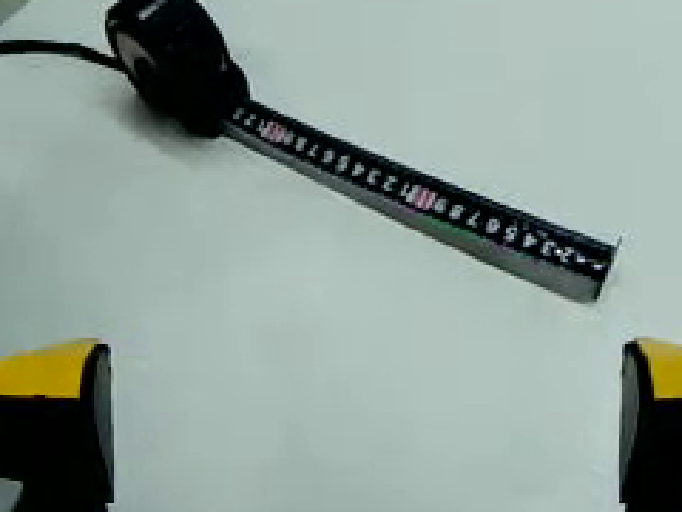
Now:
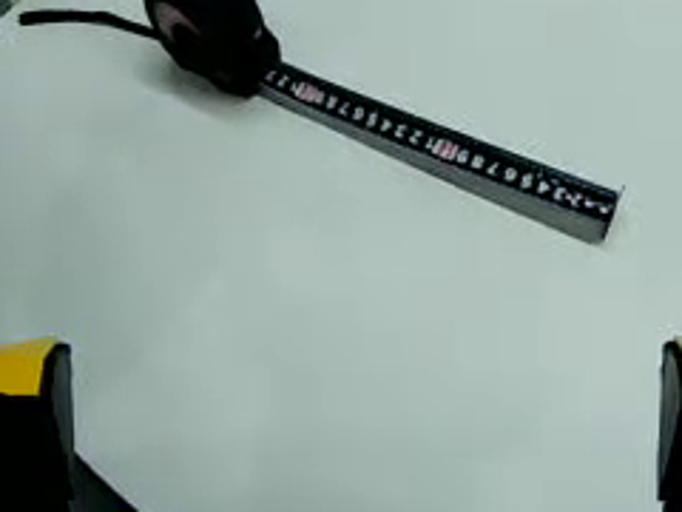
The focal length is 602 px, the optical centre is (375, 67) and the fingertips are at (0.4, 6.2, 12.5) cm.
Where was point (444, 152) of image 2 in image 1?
[420, 200]
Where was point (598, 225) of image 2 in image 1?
[589, 283]
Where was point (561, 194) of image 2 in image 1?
[549, 249]
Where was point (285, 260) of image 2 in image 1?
[250, 312]
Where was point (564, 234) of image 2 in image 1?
[551, 292]
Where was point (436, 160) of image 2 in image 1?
[410, 209]
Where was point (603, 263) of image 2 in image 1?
[595, 322]
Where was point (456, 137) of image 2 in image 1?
[433, 184]
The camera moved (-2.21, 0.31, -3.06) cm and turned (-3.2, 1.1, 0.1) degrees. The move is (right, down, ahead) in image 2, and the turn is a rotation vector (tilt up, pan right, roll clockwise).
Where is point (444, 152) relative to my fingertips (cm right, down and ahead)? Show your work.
Match in image 1: (420, 200)
Lens distortion: small
Without the rotation = (420, 200) rotated by (3.2, -1.1, -0.1) degrees = (408, 165)
Disparity in x = 408 - 444 = -36 px
Pixels from centre = 408 - 375 = 33 px
Depth = (focal length · move right - pixels from centre · move ahead) / disparity = (602 · (-2.21) - 33 · (-3.06)) / (-36) = (-1330.42 - (-100.98)) / (-36) = -1229.44 / (-36) = 34.2 cm
Right of the camera = (x - centre x) · depth / focal length = (444 - 375) · 34.2 / 602 = 3.9 cm
Down from the camera = (y - centre y) · depth / focal length = (152 - 67) · 34.2 / 602 = 4.8 cm
Offset = (right, down, depth) - fingertips = (3.9, 4.8, 34.2) - (0.4, 6.2, 12.5) = (3.5, -1.4, 21.7) cm
Between the fingers? no
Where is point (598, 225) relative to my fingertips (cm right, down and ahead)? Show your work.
Match in image 1: (589, 283)
Lens distortion: large, but it has little effect on this depth
Without the rotation = (589, 283) rotated by (3.2, -1.1, -0.1) degrees = (573, 244)
Disparity in x = 573 - 598 = -25 px
Pixels from centre = 573 - 375 = 198 px
Depth = (focal length · move right - pixels from centre · move ahead) / disparity = (602 · (-2.21) - 198 · (-3.06)) / (-25) = (-1330.42 - (-605.88)) / (-25) = -724.54 / (-25) = 29.0 cm
Right of the camera ≈ 11.6 cm
Down from the camera ≈ 8.2 cm
Offset = (right, down, depth) - fingertips = (11.6, 8.2, 29.0) - (0.4, 6.2, 12.5) = (11.2, 2.0, 16.5) cm
Between the fingers? no
